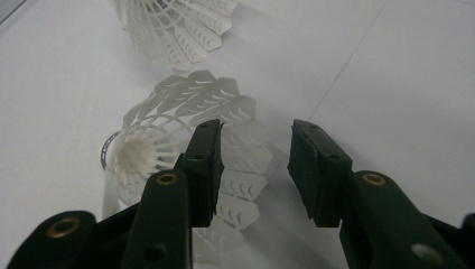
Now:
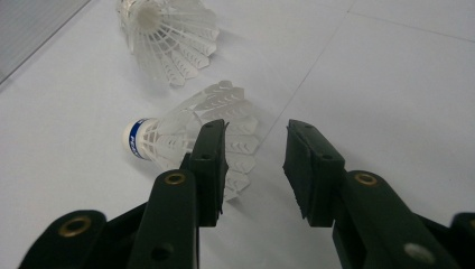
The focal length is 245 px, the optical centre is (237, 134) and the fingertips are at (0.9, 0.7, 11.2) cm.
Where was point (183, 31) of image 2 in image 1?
[189, 2]
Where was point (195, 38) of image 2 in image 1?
[204, 11]
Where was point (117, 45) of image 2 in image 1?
[106, 16]
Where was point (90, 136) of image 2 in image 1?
[74, 129]
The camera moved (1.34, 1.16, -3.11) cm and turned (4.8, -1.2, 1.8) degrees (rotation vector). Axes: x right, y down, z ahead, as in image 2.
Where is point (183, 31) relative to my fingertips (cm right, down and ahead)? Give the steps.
Match in image 1: (189, 2)
Lens distortion: small
Without the rotation = (189, 2) rotated by (-4.8, 1.2, -1.8) degrees = (192, 29)
Shift in x = 192 - 183 = 9 px, too small to triangulate
Depth ~ 19.7 cm
Right of the camera = (x - centre x) * depth / focal length = (183 - 237) * 19.7 / 245 = -4.3 cm
Down from the camera = (y - centre y) * depth / focal length = (31 - 134) * 19.7 / 245 = -8.3 cm
From the fingertips = (right, down, depth) - fingertips = (-4.3, -8.3, 19.7) - (0.9, 0.7, 11.2) = (-5.2, -9.0, 8.5) cm
Between the fingers? no
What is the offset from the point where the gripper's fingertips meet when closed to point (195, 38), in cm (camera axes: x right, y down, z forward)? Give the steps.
Match in image 1: (204, 11)
Lens distortion: small
Without the rotation = (204, 11) rotated by (-4.8, 1.2, -1.8) degrees = (207, 37)
Shift in x = 207 - 195 = 12 px
Pixels from centre = 207 - 237 = -30 px
Depth = (focal length * move right - pixels from centre * move ahead) / shift = (245 * 1.34 - (-30) * (-3.11)) / 12 = (328.3 - 93.3) / 12 = 235 / 12 = 19.6 cm
Right of the camera = (x - centre x) * depth / focal length = (195 - 237) * 19.6 / 245 = -3.4 cm
Down from the camera = (y - centre y) * depth / focal length = (38 - 134) * 19.6 / 245 = -7.7 cm
From the fingertips = (right, down, depth) - fingertips = (-3.4, -7.7, 19.6) - (0.9, 0.7, 11.2) = (-4.3, -8.4, 8.4) cm
Between the fingers? no
